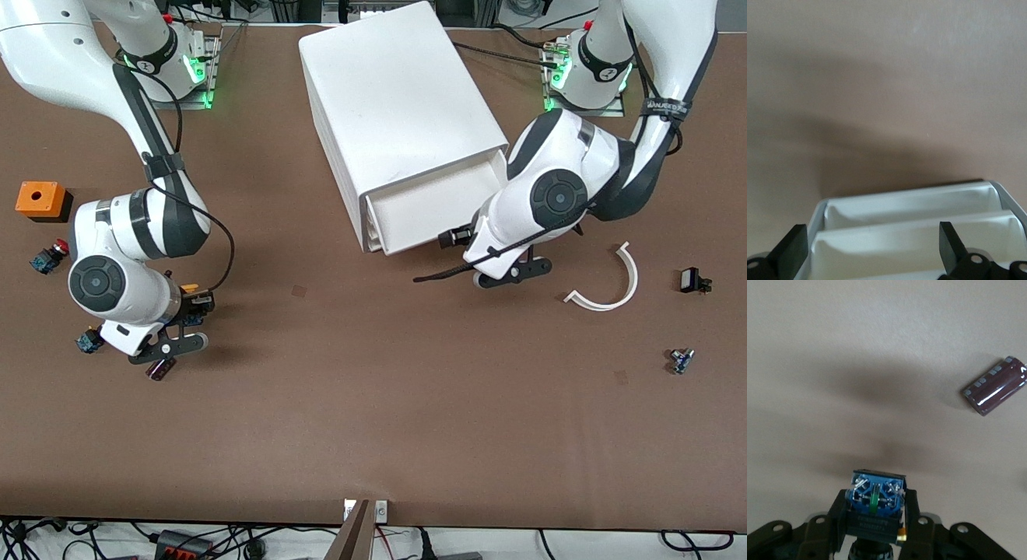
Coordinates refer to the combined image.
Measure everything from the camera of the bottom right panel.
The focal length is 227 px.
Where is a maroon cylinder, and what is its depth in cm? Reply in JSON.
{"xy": [995, 386], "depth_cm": 19.3}
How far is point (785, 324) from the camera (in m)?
0.20
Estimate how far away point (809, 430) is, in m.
0.23
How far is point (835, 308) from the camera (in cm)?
20.1
